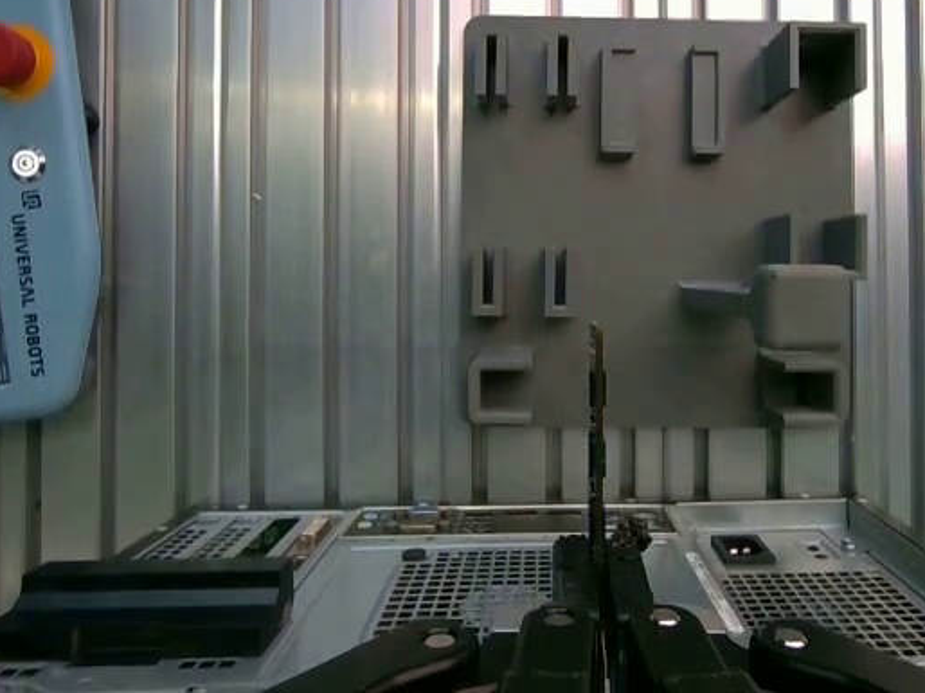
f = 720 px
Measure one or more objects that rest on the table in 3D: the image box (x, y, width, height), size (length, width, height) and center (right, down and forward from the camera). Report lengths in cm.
gray plastic tool holder: [461, 16, 405, 412], [21.4, 20.4, 14.5], [9.5, -5.9, 29.8] cm

